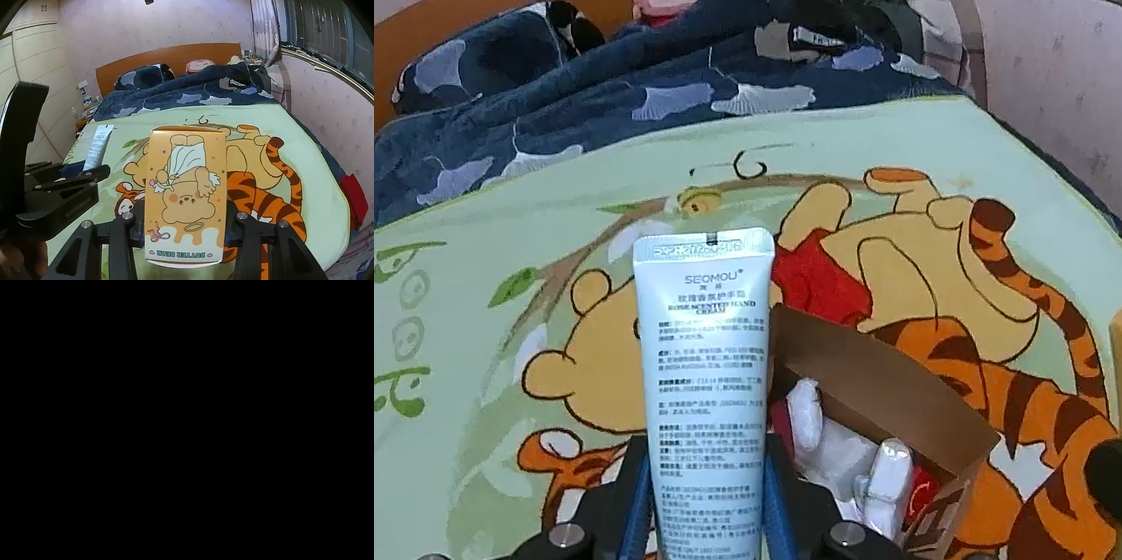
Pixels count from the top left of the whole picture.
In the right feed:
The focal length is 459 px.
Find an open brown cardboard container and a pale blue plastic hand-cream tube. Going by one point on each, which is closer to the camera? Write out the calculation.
Open brown cardboard container: at (896, 420), depth ≈ 39.8 cm
Pale blue plastic hand-cream tube: at (704, 420), depth ≈ 10.6 cm
Comparison: 10.6 < 39.8
Answer: pale blue plastic hand-cream tube
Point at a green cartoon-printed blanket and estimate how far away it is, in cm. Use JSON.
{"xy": [437, 428], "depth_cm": 54.5}
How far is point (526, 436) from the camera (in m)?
0.530
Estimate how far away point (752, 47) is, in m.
1.214
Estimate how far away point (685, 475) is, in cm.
10.4
